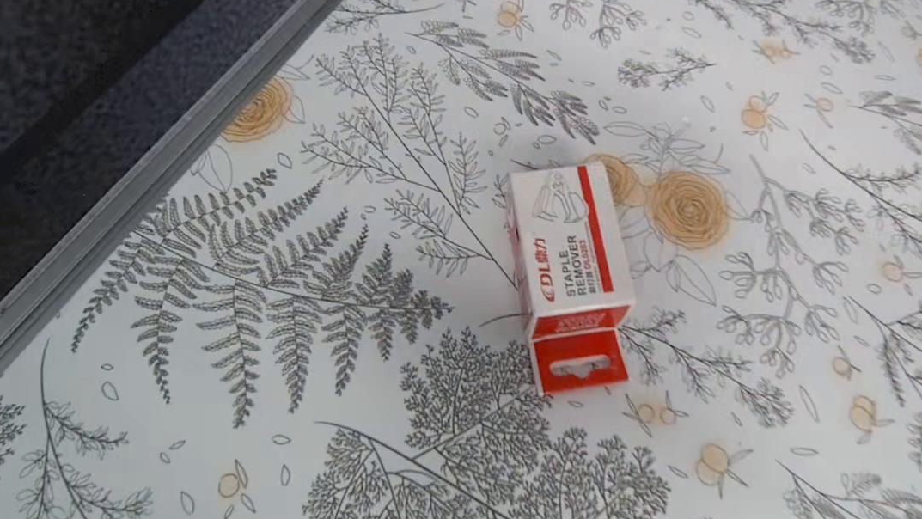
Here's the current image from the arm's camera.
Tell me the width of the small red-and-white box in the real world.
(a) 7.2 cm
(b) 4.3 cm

(b)

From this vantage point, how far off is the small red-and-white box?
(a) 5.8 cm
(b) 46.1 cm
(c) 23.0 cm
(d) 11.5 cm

(c)

